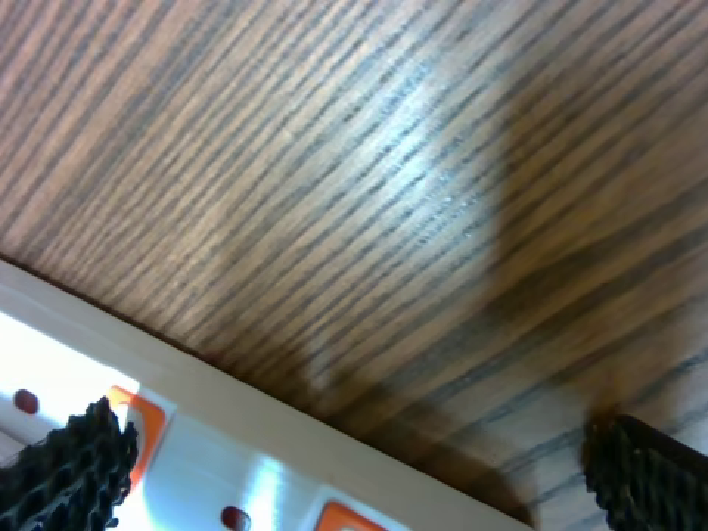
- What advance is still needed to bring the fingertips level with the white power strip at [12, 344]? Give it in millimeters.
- Counting only the direction the gripper points, the white power strip at [12, 344] is ahead of the jaw tips by 18 mm.
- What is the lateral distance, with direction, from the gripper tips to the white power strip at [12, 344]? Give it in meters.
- With respect to the gripper tips, the lateral displacement of the white power strip at [12, 344] is 0.082 m to the left.
